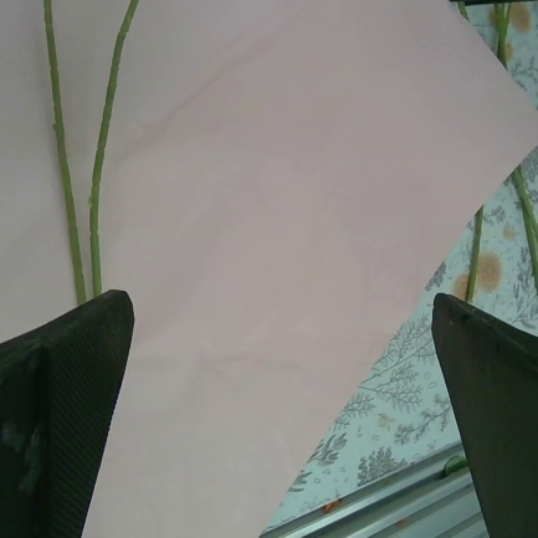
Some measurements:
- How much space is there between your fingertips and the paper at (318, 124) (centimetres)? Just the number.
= 28.6
